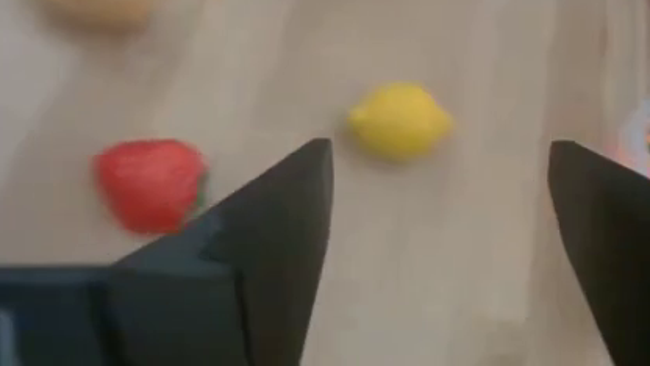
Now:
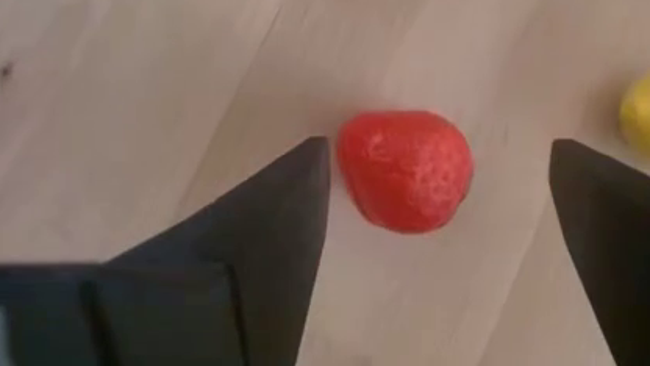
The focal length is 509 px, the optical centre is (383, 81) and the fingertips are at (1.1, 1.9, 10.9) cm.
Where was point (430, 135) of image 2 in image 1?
[161, 148]
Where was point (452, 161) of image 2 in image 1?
[180, 165]
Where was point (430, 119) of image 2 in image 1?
[166, 140]
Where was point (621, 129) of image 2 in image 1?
[355, 137]
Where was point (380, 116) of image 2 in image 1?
[129, 146]
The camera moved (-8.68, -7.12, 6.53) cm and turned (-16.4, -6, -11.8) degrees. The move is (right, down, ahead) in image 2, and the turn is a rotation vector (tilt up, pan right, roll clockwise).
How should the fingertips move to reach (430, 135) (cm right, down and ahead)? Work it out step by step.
In image 1: (161, 148)
Lens distortion: small
With the camera's turn undone = (161, 148) rotated by (16.4, 6, 11.8) degrees = (225, -38)
Parallax in x = 225 - 430 = -205 px
Pixels from centre = 225 - 383 = -158 px
Depth = (focal length * move right - pixels from centre * move ahead) / parallax = (509 * (-8.68) - (-158) * 6.53) / (-205) = (-4418.12 - (-1031.74)) / (-205) = -3386.38 / (-205) = 16.5 cm
Right of the camera = (x - centre x) * depth / focal length = (430 - 383) * 16.5 / 509 = 1.5 cm
Down from the camera = (y - centre y) * depth / focal length = (135 - 81) * 16.5 / 509 = 1.8 cm
From the fingertips = (right, down, depth) - fingertips = (1.5, 1.8, 16.5) - (1.1, 1.9, 10.9) = (0.4, -0.1, 5.6) cm
Between the fingers? no
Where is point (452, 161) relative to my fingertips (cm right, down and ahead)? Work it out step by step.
In image 1: (180, 165)
Lens distortion: small
With the camera's turn undone = (180, 165) rotated by (16.4, 6, 11.8) degrees = (241, -18)
Parallax in x = 241 - 452 = -211 px
Pixels from centre = 241 - 383 = -142 px
Depth = (focal length * move right - pixels from centre * move ahead) / parallax = (509 * (-8.68) - (-142) * 6.53) / (-211) = (-4418.12 - (-927.26)) / (-211) = -3490.86 / (-211) = 16.5 cm
Right of the camera = (x - centre x) * depth / focal length = (452 - 383) * 16.5 / 509 = 2.2 cm
Down from the camera = (y - centre y) * depth / focal length = (161 - 81) * 16.5 / 509 = 2.6 cm
From the fingertips = (right, down, depth) - fingertips = (2.2, 2.6, 16.5) - (1.1, 1.9, 10.9) = (1.1, 0.7, 5.6) cm
Between the fingers? no
